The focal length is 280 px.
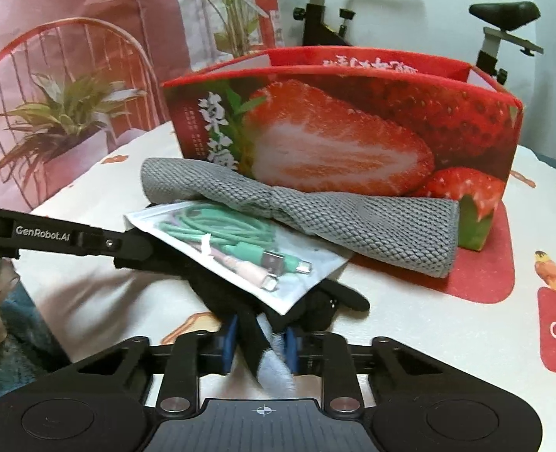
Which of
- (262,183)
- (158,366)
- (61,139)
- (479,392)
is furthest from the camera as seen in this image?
(61,139)

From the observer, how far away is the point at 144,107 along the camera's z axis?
533mm

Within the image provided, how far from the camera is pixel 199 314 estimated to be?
190mm

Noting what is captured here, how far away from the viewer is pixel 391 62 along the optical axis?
0.32 meters

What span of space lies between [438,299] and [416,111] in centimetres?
12.7

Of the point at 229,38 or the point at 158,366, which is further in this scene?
the point at 229,38

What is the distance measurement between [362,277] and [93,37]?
0.58 metres

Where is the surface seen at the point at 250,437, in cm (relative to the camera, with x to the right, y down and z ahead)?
(-0.5, 4.0, 4.4)

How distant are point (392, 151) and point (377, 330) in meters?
0.12

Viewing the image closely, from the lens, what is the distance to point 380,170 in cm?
20.4

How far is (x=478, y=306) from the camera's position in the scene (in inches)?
6.32

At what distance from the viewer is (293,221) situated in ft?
0.74

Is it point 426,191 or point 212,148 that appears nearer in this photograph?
point 426,191

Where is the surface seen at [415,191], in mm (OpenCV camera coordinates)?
(104, -27, 200)

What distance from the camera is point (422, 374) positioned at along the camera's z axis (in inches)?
2.42

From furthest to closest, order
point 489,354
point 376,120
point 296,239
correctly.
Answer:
point 296,239 > point 376,120 > point 489,354

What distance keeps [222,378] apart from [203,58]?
70.3cm

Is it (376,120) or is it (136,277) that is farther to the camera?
(136,277)

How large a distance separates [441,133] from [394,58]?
0.761 ft

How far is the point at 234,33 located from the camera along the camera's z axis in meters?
0.65

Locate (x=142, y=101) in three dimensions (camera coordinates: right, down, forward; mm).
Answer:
(-280, -271, 522)

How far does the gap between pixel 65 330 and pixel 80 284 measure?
0.176 feet

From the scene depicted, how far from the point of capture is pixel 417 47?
88.9 centimetres
